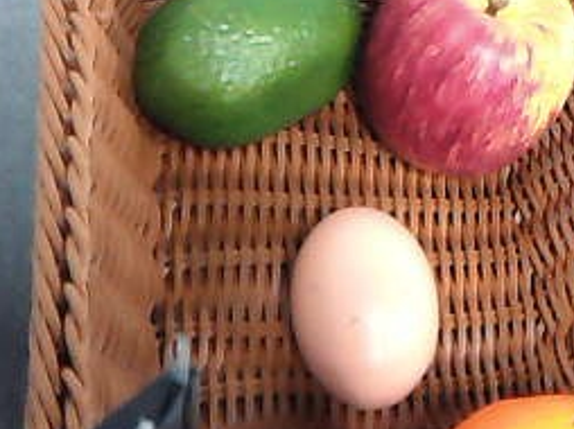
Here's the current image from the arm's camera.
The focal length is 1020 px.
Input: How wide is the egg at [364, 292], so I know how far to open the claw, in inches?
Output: about 1.7 in
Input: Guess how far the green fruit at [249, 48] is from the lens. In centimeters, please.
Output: about 30.9 cm
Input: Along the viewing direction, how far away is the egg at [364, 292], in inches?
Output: about 11.5 in
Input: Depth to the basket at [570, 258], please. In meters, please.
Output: about 0.349 m
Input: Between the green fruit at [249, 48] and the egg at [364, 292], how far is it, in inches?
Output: about 3.2 in
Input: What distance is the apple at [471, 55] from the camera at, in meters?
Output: about 0.317 m
